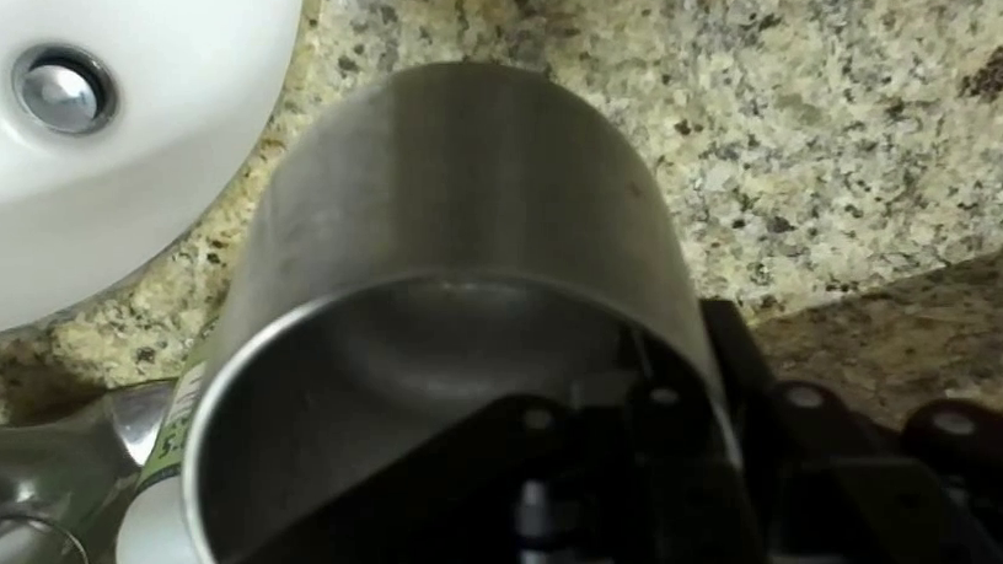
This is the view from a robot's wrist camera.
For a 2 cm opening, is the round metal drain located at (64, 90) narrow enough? No.
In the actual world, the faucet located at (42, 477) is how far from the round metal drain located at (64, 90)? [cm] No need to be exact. Around 15 cm.
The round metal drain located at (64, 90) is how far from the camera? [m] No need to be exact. Around 0.33 m.
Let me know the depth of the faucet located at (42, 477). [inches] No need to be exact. Around 14 in.
